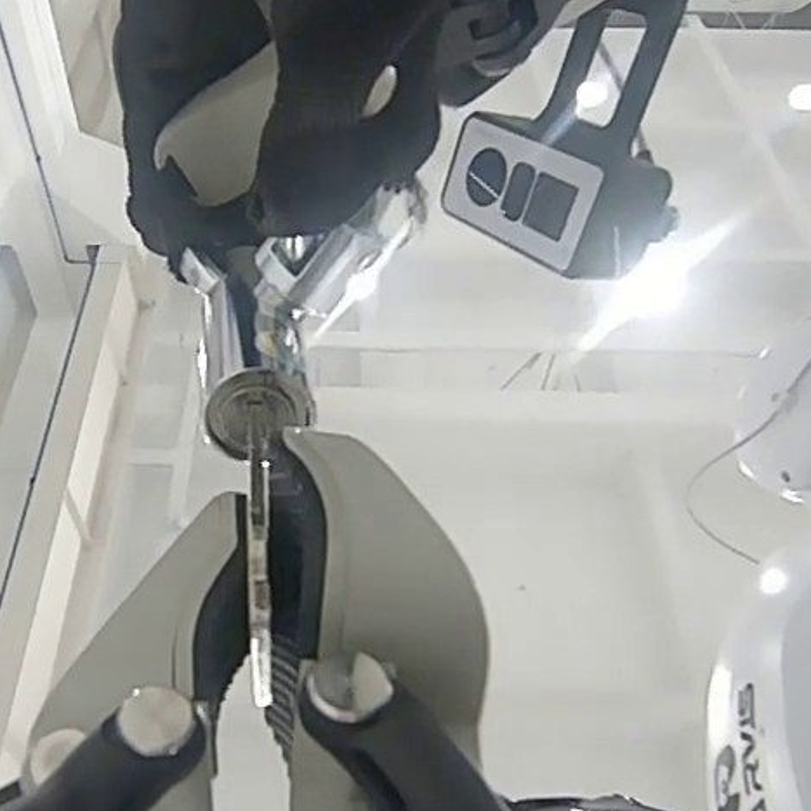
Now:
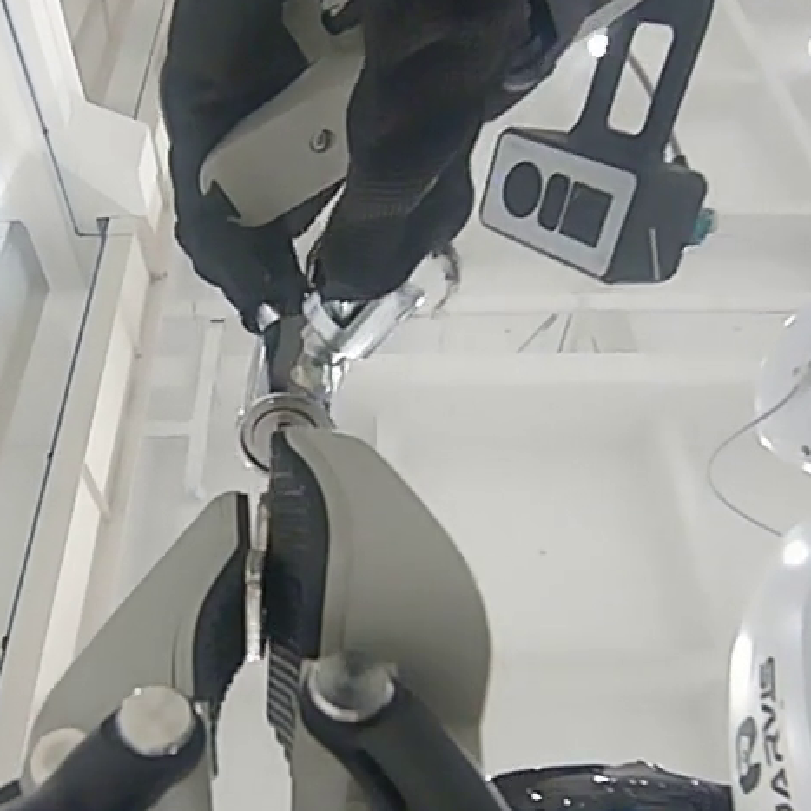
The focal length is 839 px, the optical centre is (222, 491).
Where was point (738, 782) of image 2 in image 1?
out of view
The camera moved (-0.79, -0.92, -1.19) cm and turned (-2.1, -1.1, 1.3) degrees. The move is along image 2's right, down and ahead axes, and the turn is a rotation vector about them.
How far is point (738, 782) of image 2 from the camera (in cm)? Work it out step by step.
Same point in image 1: out of view, so can't triangulate
Depth by eye: about 37.5 cm
